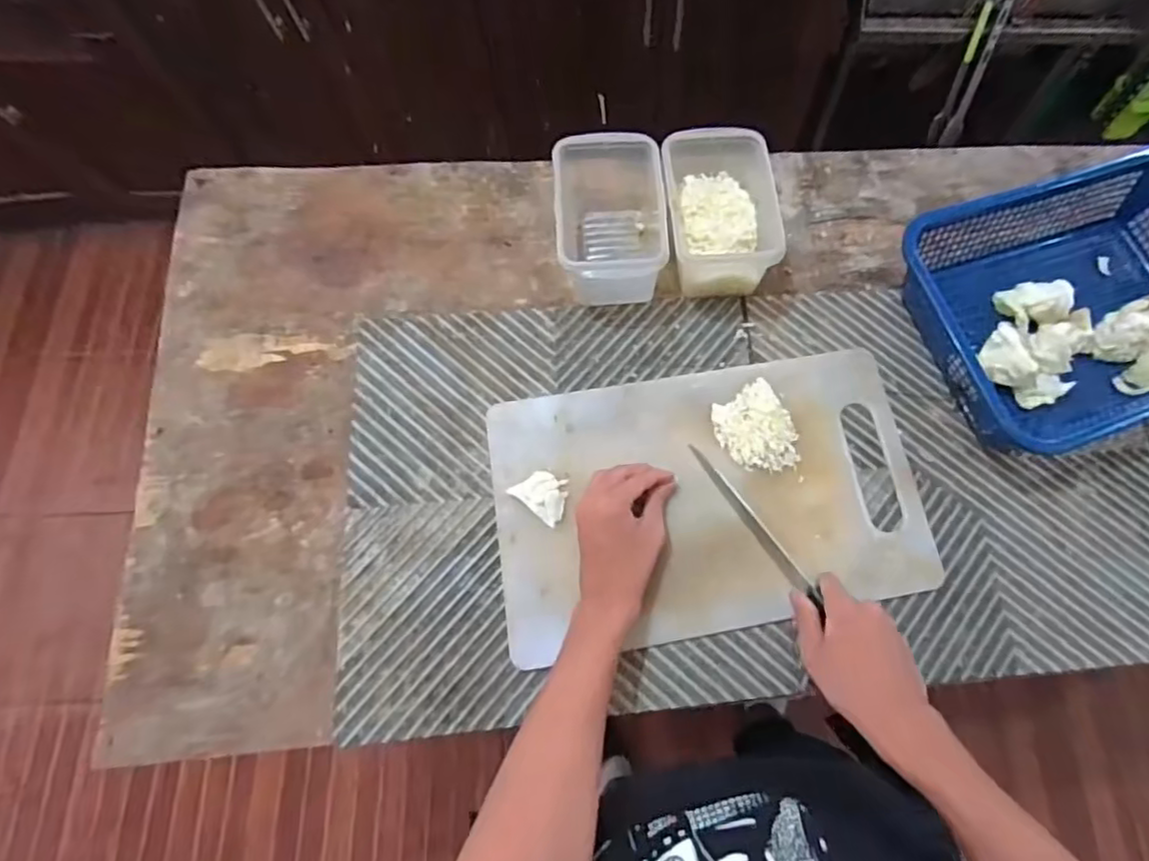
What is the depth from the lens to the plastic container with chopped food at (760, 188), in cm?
65.9
